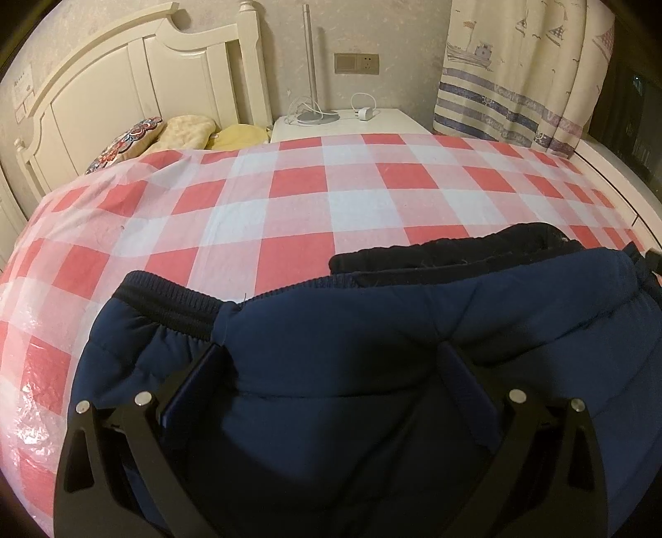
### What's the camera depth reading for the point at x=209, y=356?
About 9.6 cm.

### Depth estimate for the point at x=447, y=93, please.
About 61.8 cm.

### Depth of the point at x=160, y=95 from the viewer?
About 64.2 cm.

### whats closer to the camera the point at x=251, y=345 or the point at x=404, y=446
The point at x=404, y=446.

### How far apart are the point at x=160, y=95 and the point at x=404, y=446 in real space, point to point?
About 116.1 cm.

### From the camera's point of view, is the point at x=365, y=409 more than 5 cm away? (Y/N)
Y.

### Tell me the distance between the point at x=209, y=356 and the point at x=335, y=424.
About 5.9 cm.

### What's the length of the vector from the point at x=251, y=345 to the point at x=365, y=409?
About 5.7 cm.

